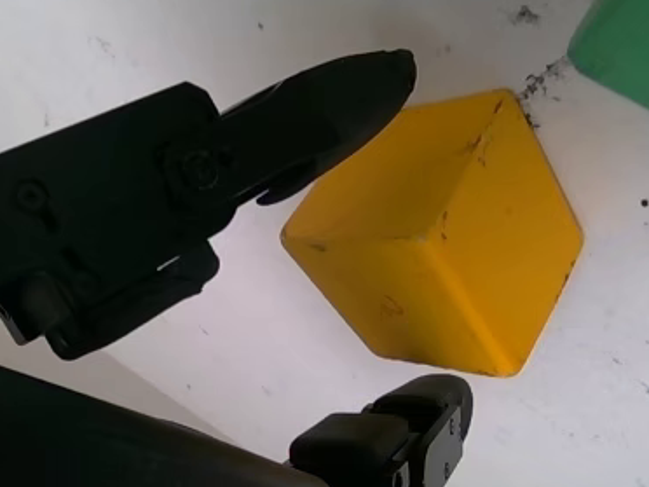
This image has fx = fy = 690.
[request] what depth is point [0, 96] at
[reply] 31.4 cm
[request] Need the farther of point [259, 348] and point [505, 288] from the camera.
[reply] point [259, 348]
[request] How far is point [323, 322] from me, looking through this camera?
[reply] 32.5 cm
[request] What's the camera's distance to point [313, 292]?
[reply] 30.3 cm
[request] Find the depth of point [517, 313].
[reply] 16.1 cm
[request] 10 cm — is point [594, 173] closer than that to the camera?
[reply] no
